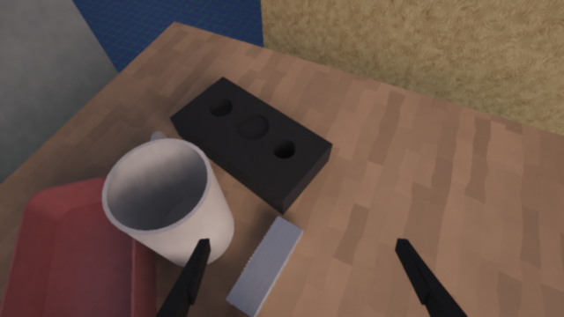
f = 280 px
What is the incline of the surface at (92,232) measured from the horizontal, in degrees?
0
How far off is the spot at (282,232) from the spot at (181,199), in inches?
5
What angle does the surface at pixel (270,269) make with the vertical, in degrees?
90
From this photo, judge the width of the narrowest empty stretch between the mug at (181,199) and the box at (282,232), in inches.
1
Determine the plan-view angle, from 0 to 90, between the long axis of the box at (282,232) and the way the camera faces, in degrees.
31
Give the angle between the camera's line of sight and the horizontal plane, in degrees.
59
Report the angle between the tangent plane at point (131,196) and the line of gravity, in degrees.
0
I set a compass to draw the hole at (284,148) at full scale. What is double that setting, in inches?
1
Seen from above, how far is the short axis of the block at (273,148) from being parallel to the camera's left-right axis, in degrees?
51
